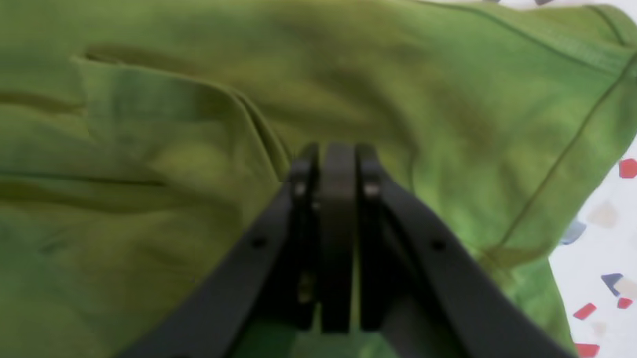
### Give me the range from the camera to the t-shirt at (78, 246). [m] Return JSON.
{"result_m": 0.164}

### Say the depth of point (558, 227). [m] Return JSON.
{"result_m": 0.164}

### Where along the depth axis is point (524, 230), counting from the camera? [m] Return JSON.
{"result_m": 0.160}

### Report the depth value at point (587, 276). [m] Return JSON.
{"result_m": 0.179}

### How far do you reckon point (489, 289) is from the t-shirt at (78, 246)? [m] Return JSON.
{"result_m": 0.151}

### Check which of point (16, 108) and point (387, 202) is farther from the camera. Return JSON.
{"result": "point (16, 108)"}

